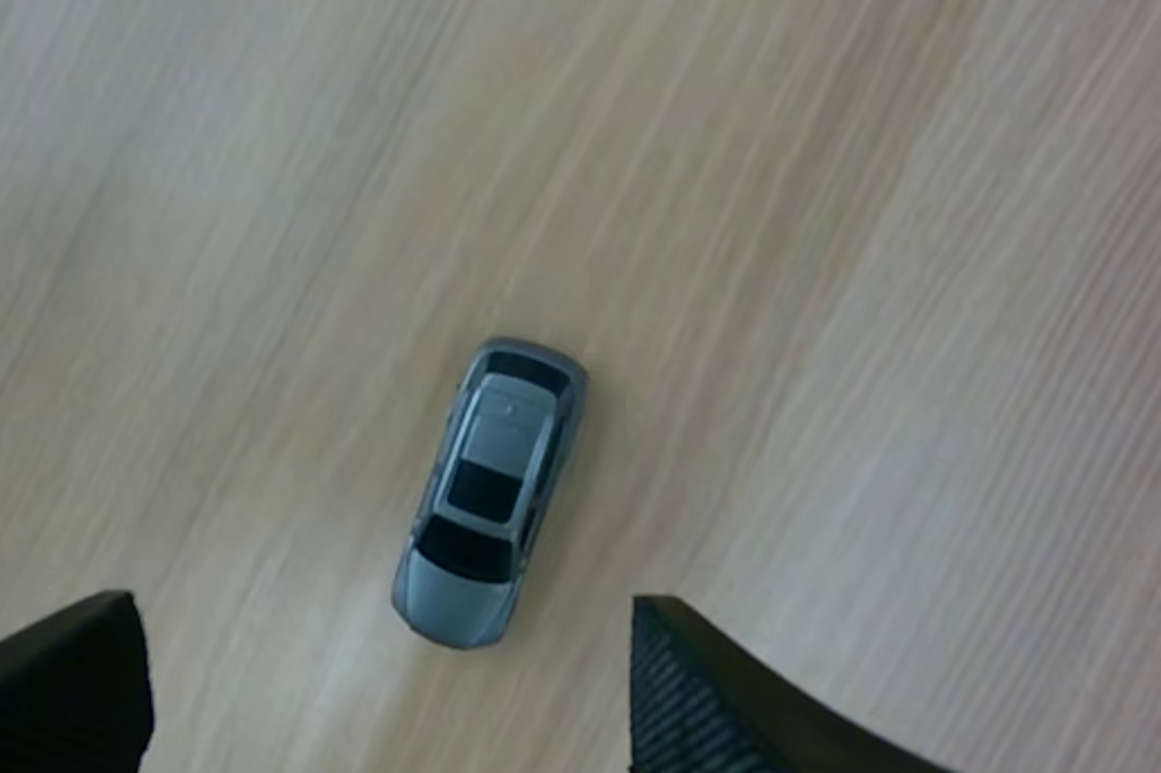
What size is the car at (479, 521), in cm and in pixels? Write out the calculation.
Actual span ≈ 6.7 cm
Opposite edges: (439, 643), (538, 347)
Apparent span = sqrt((538 - 439)^2 + (643 - 347)^2) = 312 px
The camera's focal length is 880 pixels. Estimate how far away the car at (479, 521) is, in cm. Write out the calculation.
Distance = focal length * actual span / apparent span = 880 * 6.7 / 312 = 18.9 cm
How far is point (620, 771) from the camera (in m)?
0.20
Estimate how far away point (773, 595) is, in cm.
20.0
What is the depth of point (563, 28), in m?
0.19
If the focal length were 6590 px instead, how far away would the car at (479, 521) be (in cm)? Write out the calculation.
Distance = focal length * actual span / apparent span = 6590 * 6.7 / 312 = 141.5 cm
